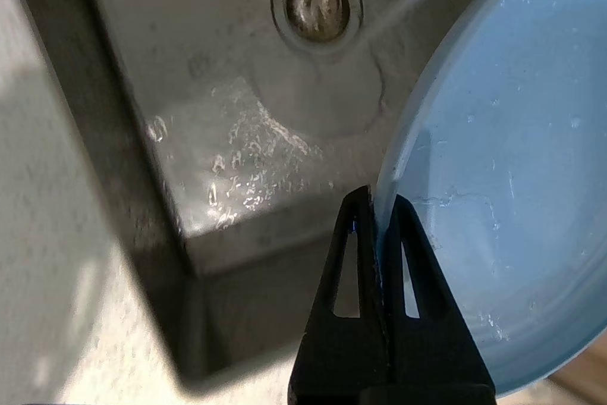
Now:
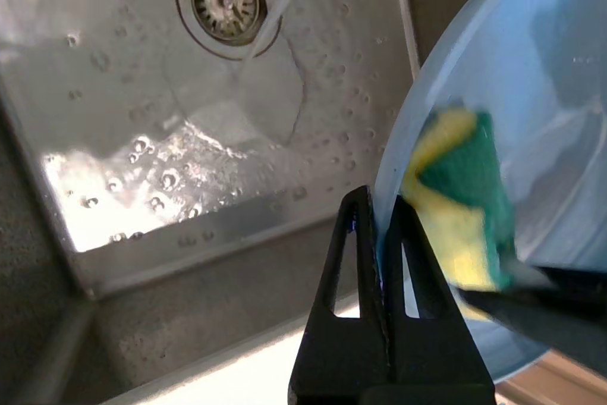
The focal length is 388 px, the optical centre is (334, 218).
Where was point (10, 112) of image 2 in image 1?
[144, 116]
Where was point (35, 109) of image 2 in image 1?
[162, 113]
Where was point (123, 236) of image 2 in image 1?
[228, 223]
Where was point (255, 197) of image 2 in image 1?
[338, 190]
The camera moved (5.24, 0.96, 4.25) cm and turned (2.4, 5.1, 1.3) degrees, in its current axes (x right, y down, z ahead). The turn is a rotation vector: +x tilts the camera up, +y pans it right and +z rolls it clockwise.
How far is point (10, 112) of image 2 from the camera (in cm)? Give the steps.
In image 1: (144, 116)
Lens distortion: small
Corrected for the turn = (144, 116) rotated by (-2.4, -5.1, -1.3) degrees = (99, 133)
Parallax in x = 99 − 10 = 89 px
Pixels from centre = 99 − 334 = -235 px
Depth = (focal length × move right − pixels from centre × move ahead) / parallax = (388 × 5.24 − (-235) × 4.25) / 89 = (2033.12 − (-998.75)) / 89 = 3031.87 / 89 = 34.1 cm
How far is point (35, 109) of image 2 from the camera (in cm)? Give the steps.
In image 1: (162, 113)
Lens distortion: small
Corrected for the turn = (162, 113) rotated by (-2.4, -5.1, -1.3) degrees = (119, 130)
Parallax in x = 119 − 35 = 84 px
Pixels from centre = 119 − 334 = -215 px
Depth = (focal length × move right − pixels from centre × move ahead) / parallax = (388 × 5.24 − (-215) × 4.25) / 84 = (2033.12 − (-913.75)) / 84 = 2946.87 / 84 = 35.1 cm
